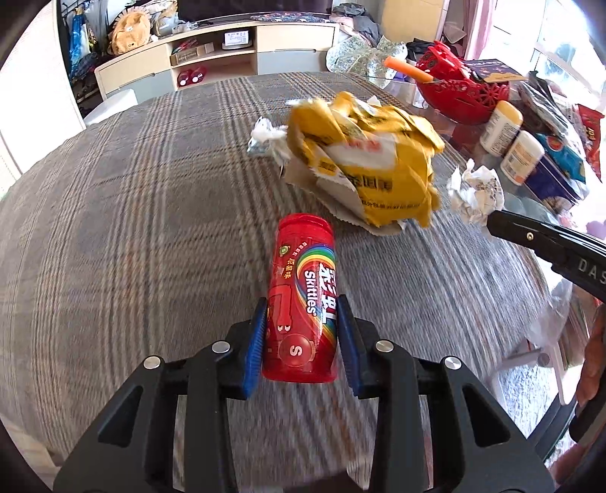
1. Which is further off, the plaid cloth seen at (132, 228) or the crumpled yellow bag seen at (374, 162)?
the plaid cloth
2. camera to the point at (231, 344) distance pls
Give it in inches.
roughly 3.1 inches
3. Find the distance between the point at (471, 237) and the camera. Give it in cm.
roughly 17.5 centimeters
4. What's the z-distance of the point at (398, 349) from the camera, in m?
roughly 0.072 meters
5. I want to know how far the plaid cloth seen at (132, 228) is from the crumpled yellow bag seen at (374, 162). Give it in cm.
roughly 18.9 centimeters
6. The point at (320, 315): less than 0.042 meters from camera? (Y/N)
N
